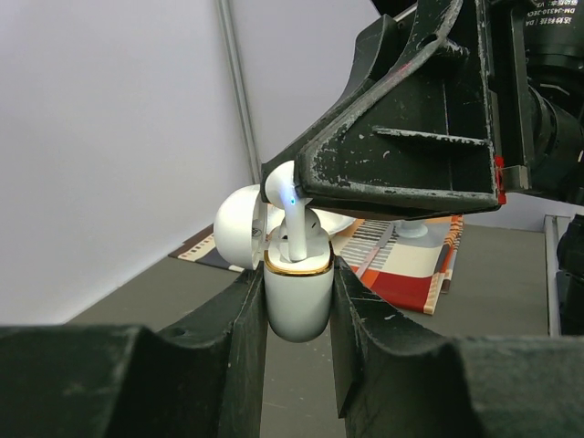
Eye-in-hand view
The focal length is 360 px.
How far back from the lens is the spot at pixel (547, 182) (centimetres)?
20.8 cm
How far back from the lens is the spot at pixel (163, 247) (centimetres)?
81.4 cm
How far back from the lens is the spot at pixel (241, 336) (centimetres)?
7.8 cm
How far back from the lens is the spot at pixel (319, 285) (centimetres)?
10.7 cm
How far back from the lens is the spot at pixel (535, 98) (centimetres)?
17.4 cm
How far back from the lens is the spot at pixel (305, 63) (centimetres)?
84.1 cm
